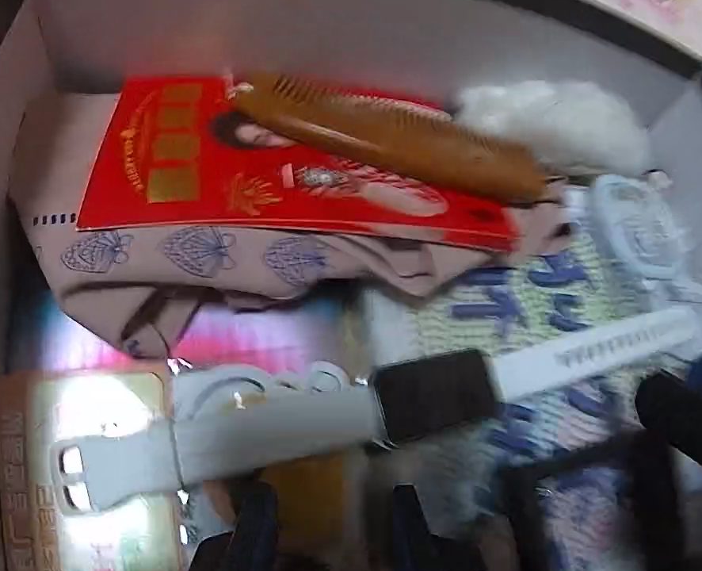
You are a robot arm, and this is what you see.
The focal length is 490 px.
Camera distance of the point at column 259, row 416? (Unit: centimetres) 12.3
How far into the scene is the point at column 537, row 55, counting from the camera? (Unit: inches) 6.7
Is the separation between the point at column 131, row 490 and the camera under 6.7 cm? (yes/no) No
